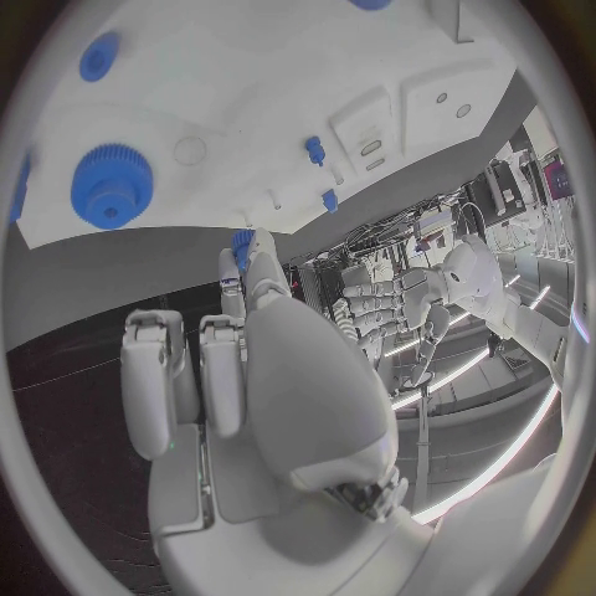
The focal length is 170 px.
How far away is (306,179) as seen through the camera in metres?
0.175

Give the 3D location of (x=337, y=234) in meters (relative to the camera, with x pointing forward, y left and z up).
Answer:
(0.505, -0.138, 0.163)

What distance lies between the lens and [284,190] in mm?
182

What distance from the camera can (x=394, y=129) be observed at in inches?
4.47

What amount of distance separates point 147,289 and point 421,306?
0.516m

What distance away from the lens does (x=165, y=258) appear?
0.657 ft

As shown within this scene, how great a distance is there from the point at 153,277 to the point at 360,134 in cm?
33.5

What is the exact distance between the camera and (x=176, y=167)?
0.291 feet

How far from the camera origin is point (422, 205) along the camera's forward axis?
0.461 metres

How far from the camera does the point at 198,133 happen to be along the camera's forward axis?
0.246 ft

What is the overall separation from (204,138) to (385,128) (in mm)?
153

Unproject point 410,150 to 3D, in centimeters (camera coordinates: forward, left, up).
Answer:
(15.1, -14.9, 15.1)

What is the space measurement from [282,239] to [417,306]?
0.293 meters

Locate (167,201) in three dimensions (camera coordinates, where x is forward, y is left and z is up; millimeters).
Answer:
(111, 109, 67)

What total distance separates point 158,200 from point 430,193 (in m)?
0.614

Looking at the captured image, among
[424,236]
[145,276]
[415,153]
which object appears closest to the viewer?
[415,153]

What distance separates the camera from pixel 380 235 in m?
0.607

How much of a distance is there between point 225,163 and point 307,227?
0.255 meters

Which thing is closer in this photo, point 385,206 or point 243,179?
point 243,179

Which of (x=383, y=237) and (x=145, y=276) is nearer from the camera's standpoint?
(x=145, y=276)

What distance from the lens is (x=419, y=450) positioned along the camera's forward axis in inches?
64.56

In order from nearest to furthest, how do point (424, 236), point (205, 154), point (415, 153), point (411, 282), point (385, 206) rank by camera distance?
point (205, 154)
point (415, 153)
point (411, 282)
point (385, 206)
point (424, 236)

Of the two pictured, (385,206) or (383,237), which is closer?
(385,206)
